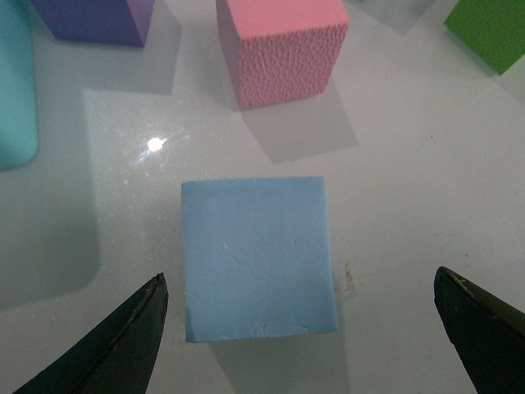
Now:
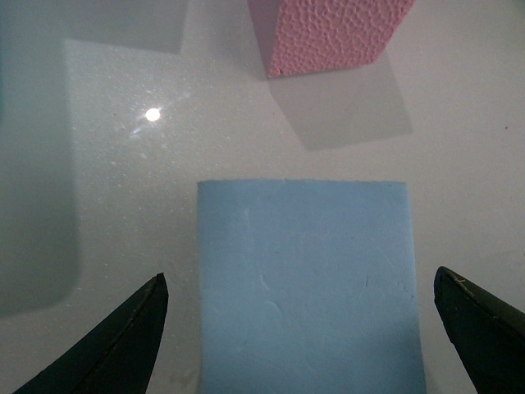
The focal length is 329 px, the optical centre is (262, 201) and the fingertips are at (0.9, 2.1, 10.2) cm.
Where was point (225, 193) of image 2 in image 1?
[199, 189]
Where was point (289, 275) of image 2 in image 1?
[242, 240]
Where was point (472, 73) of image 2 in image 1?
[403, 96]
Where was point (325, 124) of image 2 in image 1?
[287, 142]
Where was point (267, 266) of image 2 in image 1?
[227, 234]
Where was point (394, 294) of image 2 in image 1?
[313, 249]
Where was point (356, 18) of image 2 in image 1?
[299, 63]
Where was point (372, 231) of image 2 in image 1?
[299, 209]
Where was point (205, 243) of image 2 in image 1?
[187, 222]
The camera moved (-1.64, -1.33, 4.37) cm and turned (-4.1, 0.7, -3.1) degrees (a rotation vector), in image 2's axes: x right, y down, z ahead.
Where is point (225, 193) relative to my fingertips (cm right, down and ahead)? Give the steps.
Same point in image 1: (199, 189)
Lens distortion: small
Corrected for the turn = (199, 189) rotated by (4.1, -0.7, 3.1) degrees = (196, 162)
Parallax in y = 162 - 193 = -31 px
Pixels from centre = 162 - 201 = -39 px
Depth = (focal length * move down - pixels from centre * move ahead) / parallax = (329 * (-1.33) - (-39) * 4.37) / (-31) = (-437.57 - (-170.43)) / (-31) = -267.14 / (-31) = 8.6 cm
Right of the camera = (x - centre x) * depth / focal length = (225 - 262) * 8.6 / 329 = -1.0 cm
Down from the camera = (y - centre y) * depth / focal length = (193 - 201) * 8.6 / 329 = -0.2 cm
Offset = (right, down, depth) - fingertips = (-1.0, -0.2, 8.6) - (0.9, 2.1, 10.2) = (-1.9, -2.3, -1.6) cm
Between the fingers? no
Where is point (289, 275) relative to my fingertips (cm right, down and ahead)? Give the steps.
Same point in image 1: (242, 240)
Lens distortion: small
Corrected for the turn = (242, 240) rotated by (4.1, -0.7, 3.1) degrees = (237, 215)
Parallax in y = 215 - 275 = -60 px
Pixels from centre = 215 - 201 = 14 px
Depth = (focal length * move down - pixels from centre * move ahead) / parallax = (329 * (-1.33) - 14 * 4.37) / (-60) = (-437.57 - 61.18) / (-60) = -498.75 / (-60) = 8.3 cm
Right of the camera = (x - centre x) * depth / focal length = (289 - 262) * 8.3 / 329 = 0.7 cm
Down from the camera = (y - centre y) * depth / focal length = (275 - 201) * 8.3 / 329 = 1.9 cm
Offset = (right, down, depth) - fingertips = (0.7, 1.9, 8.3) - (0.9, 2.1, 10.2) = (-0.2, -0.2, -1.9) cm
Between the fingers? maybe
